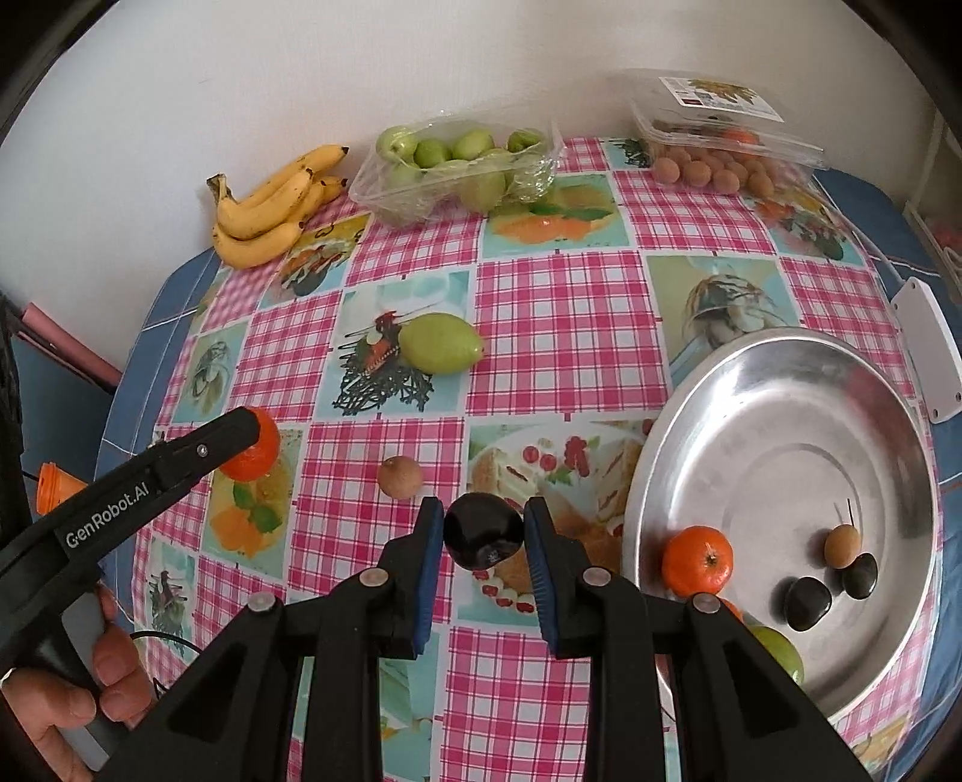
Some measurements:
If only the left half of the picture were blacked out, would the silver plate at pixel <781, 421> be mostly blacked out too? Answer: No.
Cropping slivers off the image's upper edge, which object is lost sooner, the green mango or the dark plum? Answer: The green mango.
